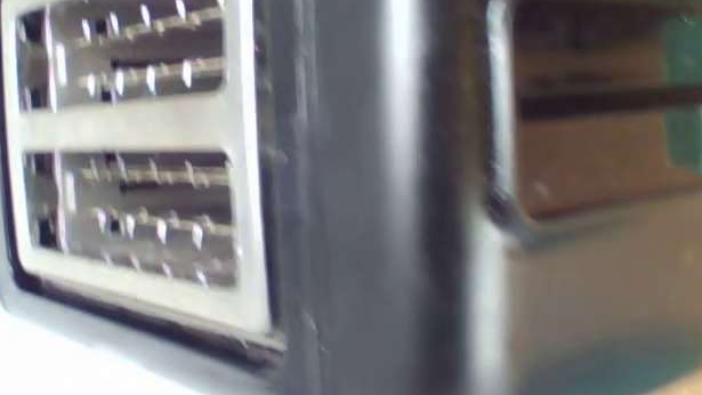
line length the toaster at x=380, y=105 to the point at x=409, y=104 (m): 0.009
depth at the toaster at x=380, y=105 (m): 0.213
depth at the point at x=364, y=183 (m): 0.219
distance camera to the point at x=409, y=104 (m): 0.207
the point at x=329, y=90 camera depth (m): 0.227
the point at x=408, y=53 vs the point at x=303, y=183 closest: point at x=408, y=53
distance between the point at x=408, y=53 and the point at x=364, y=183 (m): 0.036
